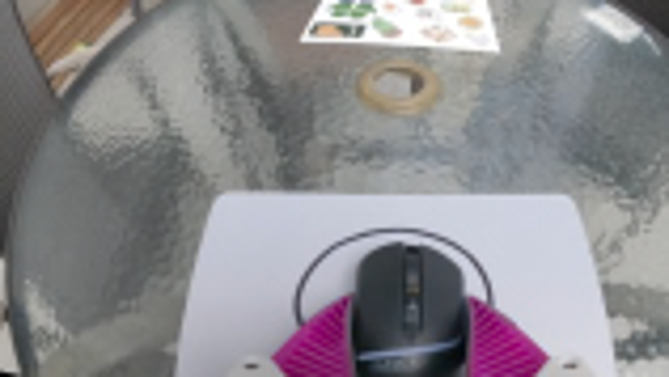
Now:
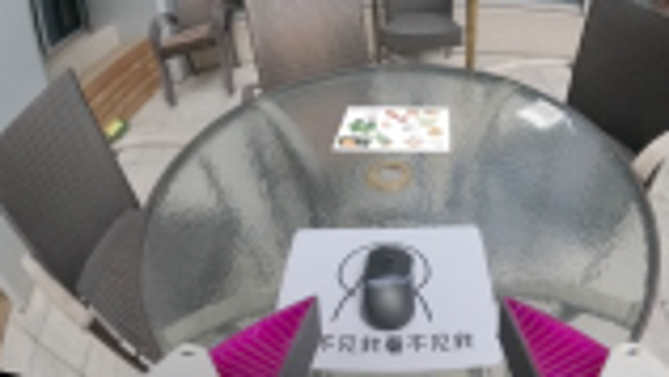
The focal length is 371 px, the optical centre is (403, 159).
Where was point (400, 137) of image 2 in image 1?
[413, 26]
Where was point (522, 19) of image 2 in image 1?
out of view
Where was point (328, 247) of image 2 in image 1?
[277, 228]
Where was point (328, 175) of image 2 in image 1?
[293, 84]
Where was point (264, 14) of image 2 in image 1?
out of view
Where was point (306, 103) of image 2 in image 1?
out of view
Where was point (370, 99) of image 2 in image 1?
out of view
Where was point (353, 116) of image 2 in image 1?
out of view
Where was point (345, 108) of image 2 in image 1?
out of view
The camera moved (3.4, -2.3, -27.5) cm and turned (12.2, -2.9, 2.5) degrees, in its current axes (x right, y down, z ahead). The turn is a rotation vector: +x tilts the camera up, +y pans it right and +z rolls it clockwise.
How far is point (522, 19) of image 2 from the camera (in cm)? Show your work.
Match in image 1: out of view, so can't triangulate
Depth ≈ 286.4 cm
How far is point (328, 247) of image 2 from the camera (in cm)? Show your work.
Match in image 1: (277, 228)
Lens distortion: small
Corrected for the turn = (277, 228) rotated by (-12.2, 2.9, -2.5) degrees = (295, 318)
Shift in y = 318 - 247 = 71 px
Pixels from centre = 318 - 159 = 159 px
Depth = (focal length × move down - pixels from centre × move ahead) / shift = (371 × (-2.3) - 159 × (-27.5)) / 71 = (-853.3 - (-4372.5)) / 71 = 3519.2 / 71 = 49.6 cm
